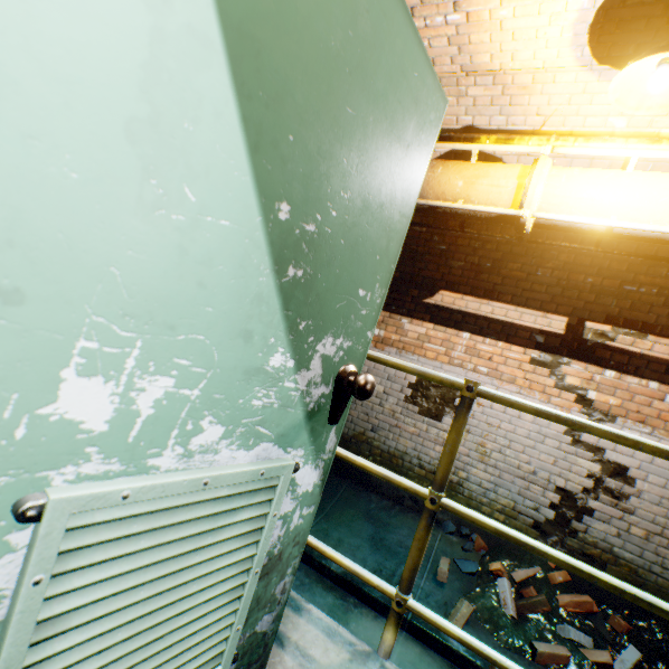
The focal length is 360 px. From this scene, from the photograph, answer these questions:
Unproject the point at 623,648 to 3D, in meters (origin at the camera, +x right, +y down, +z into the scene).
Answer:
(2.62, 2.85, 3.25)

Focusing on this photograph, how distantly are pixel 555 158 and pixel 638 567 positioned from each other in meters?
4.15

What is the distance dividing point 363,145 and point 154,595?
1167 millimetres

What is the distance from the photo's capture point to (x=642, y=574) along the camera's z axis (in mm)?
3608

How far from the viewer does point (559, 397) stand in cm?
408

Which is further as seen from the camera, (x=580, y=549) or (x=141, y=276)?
(x=580, y=549)

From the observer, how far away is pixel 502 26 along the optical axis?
8.70 ft

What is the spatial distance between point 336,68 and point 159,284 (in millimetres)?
629

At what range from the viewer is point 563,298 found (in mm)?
4071

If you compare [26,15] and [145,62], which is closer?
[26,15]

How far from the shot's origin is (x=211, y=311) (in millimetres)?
717

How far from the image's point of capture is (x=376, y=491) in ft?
15.4

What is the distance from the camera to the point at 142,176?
0.56m

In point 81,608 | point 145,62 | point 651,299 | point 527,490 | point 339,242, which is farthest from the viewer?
point 527,490

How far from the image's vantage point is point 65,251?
0.51m

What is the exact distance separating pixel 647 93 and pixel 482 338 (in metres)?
2.65

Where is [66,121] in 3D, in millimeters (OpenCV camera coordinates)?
(-358, -284, 476)

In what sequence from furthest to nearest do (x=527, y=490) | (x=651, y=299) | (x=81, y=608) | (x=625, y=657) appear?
(x=527, y=490), (x=651, y=299), (x=625, y=657), (x=81, y=608)

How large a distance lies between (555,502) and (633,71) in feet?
12.8

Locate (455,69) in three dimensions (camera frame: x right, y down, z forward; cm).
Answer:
(103, -226, 314)

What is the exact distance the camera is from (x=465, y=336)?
4.56 meters

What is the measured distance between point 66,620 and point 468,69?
4.03m

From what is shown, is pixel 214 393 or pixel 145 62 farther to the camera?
pixel 214 393
